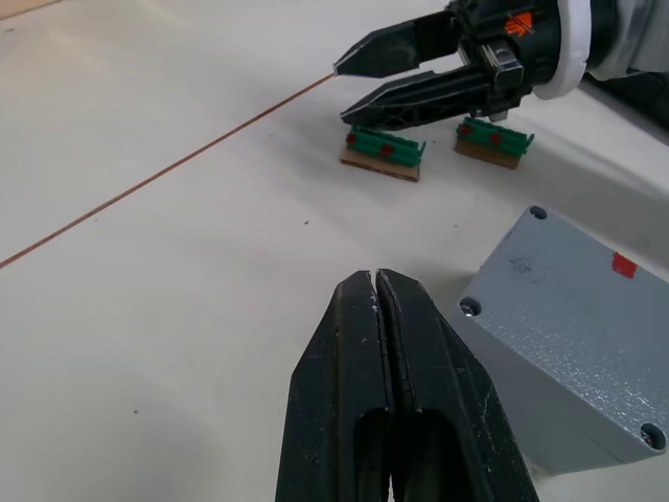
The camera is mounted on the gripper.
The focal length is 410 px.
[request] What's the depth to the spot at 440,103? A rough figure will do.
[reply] about 0.22 metres
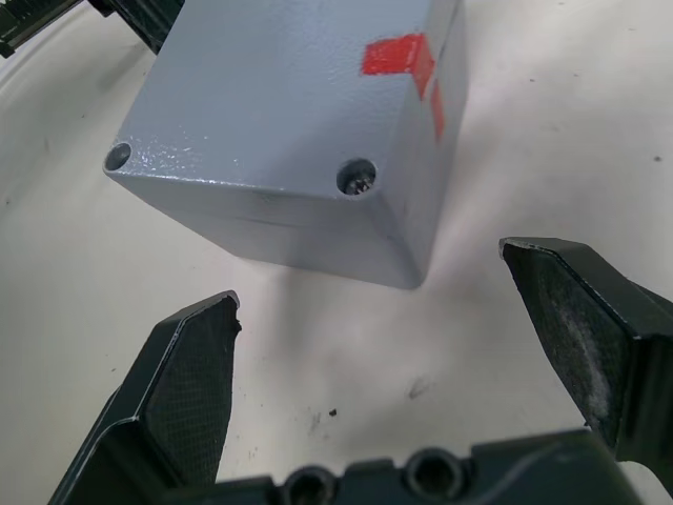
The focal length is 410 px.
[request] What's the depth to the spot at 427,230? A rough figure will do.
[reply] about 0.11 metres
